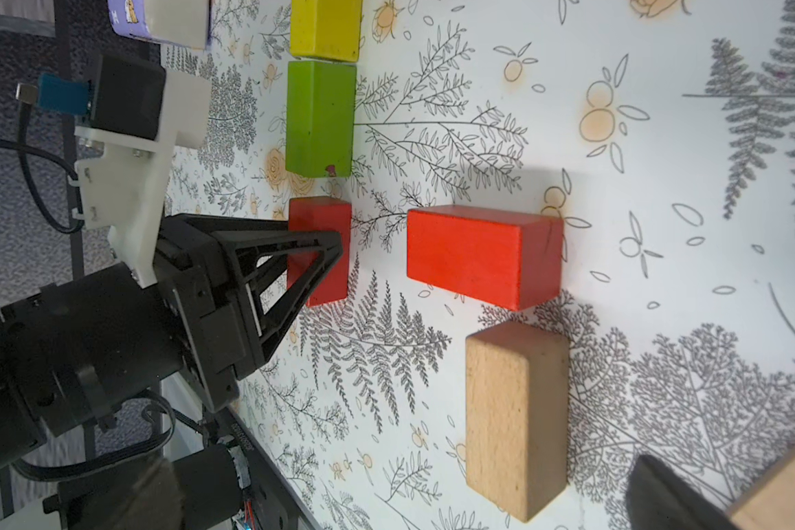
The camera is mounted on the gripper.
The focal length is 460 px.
Should the end effector go left or right so it's aligned with the red block at (483, 254)?
Right
What would it take, sideways and vertically, for the arm to point at the yellow block at (323, 24)? Give it in centimetres.
4.2 cm to the left and 6.4 cm up
what's the forward distance to the red block at (483, 254) from the fingertips along the tool axis
Give it in centimetres.
8.7 cm
Can you confirm the jaws are lined up with the tan block at (515, 354) to within 2.5 cm? Answer yes or no.
No
how far in front of the tool tip is the yellow block at (323, 24), along the approach
Give it in centimetres.
20.4 cm
Looking at this frame, should the TCP go left to align with the green block at (323, 84)? Answer yes or no.
Yes
Is the tan block at (515, 354) beyond where the jaws end up after a 16 cm advance along their pointing direction? Answer yes or no.
No
